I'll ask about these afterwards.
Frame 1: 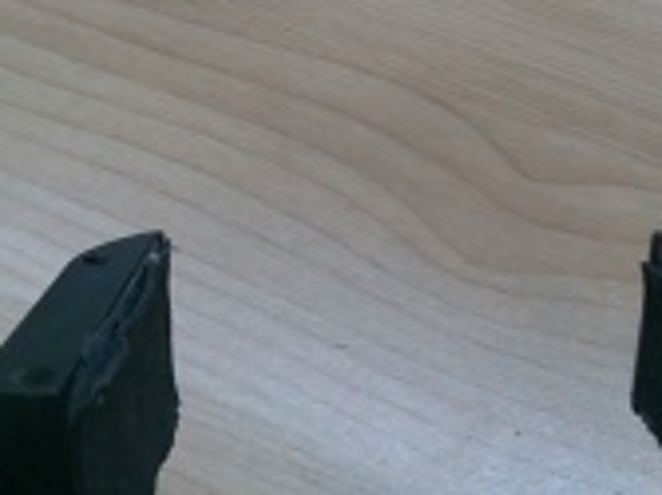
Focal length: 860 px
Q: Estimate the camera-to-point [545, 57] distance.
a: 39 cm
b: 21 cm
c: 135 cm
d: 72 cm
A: b
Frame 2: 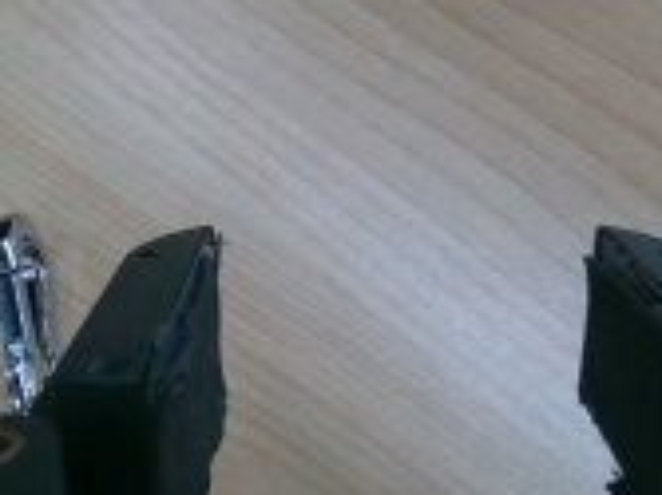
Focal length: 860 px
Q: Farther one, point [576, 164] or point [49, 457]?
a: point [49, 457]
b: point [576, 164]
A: b
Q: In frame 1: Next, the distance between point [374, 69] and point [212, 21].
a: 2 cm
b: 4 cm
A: b
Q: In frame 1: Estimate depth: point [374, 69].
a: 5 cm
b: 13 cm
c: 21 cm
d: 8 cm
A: c
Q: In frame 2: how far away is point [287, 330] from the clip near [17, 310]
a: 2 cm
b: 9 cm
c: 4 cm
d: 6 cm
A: d
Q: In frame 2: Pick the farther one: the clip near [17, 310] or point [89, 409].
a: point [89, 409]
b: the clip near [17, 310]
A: b
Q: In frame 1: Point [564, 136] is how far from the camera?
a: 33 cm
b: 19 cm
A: b
